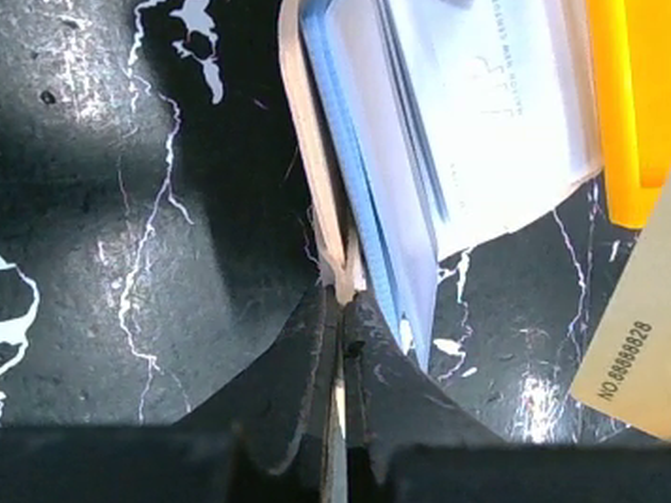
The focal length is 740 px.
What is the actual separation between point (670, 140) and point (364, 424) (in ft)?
0.58

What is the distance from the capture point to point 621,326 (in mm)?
122

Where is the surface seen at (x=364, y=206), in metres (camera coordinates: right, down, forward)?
(0.006, -0.009, 0.147)

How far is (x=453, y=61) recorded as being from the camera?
0.20m

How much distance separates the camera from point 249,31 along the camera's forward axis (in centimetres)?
18.2

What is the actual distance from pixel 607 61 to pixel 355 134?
105 millimetres

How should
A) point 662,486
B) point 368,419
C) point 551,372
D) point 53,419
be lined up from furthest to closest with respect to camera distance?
1. point 551,372
2. point 53,419
3. point 368,419
4. point 662,486

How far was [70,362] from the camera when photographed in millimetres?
186

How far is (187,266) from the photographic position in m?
0.19

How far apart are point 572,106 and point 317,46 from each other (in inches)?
4.45

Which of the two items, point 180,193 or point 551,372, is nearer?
point 180,193

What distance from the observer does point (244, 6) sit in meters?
0.18

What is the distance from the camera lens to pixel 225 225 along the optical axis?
196 millimetres

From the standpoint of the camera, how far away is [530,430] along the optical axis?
291 mm

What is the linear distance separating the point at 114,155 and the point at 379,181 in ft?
0.21

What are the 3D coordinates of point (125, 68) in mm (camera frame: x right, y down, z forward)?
(-49, -43, 170)

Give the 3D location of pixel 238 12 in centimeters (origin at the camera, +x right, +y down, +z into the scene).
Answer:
(-2.4, -5.9, 17.9)

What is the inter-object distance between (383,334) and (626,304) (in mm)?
40

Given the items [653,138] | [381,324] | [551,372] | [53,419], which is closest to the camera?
[381,324]

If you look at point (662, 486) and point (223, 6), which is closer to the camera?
point (662, 486)

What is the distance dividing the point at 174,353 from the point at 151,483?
17.2 centimetres

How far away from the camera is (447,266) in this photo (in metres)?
0.24

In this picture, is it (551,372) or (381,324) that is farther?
(551,372)
